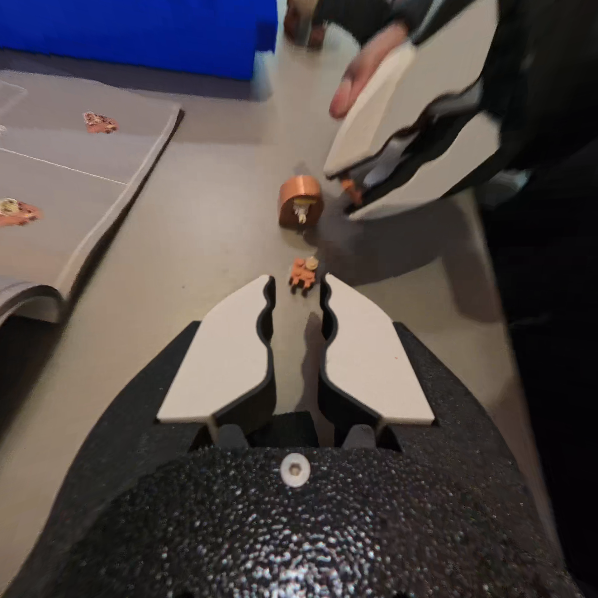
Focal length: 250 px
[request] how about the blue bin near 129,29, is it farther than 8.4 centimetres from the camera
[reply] Yes
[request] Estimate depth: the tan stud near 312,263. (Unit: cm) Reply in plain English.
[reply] From where the picture was taken, the tan stud near 312,263 is about 17.2 centimetres away.
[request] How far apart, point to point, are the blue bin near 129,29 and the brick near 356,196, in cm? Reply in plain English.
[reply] From the blue bin near 129,29 to the brick near 356,196 it is 24.5 centimetres.
